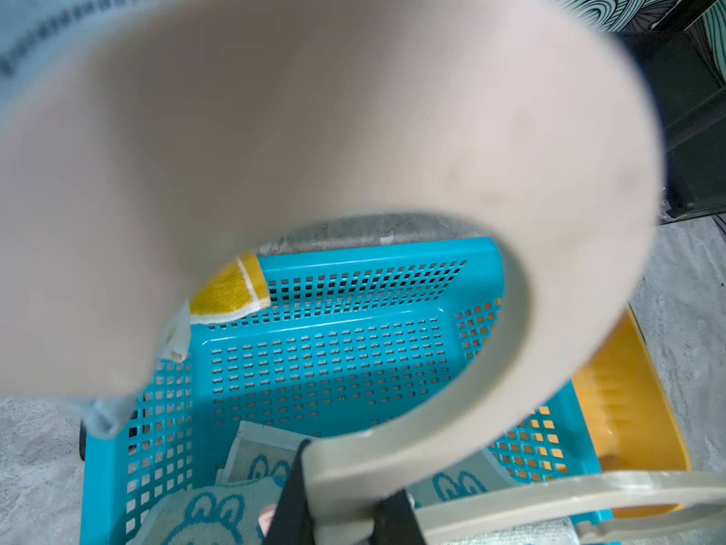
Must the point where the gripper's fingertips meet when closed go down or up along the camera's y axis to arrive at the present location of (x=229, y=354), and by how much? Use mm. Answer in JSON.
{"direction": "down", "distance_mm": 28}

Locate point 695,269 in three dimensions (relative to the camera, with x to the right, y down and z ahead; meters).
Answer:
(0.491, -0.004, 0.486)

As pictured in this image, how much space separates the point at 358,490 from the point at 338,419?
0.264 meters

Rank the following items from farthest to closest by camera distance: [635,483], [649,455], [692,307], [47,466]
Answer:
[692,307], [649,455], [47,466], [635,483]

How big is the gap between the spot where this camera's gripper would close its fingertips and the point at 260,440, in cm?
23.6

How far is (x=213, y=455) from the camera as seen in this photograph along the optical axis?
27.7 centimetres

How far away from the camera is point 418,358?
0.354m

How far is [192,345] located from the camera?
29.1cm

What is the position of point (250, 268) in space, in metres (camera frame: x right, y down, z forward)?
(-0.087, -0.003, 0.230)

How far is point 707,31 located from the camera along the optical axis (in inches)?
22.44

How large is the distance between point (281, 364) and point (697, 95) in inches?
28.69

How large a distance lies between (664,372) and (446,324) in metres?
0.302

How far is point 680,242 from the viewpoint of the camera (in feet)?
1.630

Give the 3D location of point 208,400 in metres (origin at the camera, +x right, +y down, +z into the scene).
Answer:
(-0.153, 0.119, 0.290)

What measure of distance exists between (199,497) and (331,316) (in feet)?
0.599

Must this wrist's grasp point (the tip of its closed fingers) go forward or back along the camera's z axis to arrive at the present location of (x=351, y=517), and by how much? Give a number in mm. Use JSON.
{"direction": "back", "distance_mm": 21}

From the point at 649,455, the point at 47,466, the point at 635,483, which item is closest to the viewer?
the point at 635,483

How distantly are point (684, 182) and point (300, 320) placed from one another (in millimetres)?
537

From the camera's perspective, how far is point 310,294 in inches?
11.29

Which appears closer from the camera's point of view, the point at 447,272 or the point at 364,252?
the point at 364,252

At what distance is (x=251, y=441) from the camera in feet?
0.933

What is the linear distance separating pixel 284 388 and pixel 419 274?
177 mm

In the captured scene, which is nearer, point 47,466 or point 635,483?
point 635,483

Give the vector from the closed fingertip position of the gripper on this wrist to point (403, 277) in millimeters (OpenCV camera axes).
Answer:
(44, -47, 206)

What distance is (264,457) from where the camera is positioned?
0.282m

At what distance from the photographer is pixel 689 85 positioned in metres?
0.523

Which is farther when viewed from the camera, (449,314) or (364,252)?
(449,314)
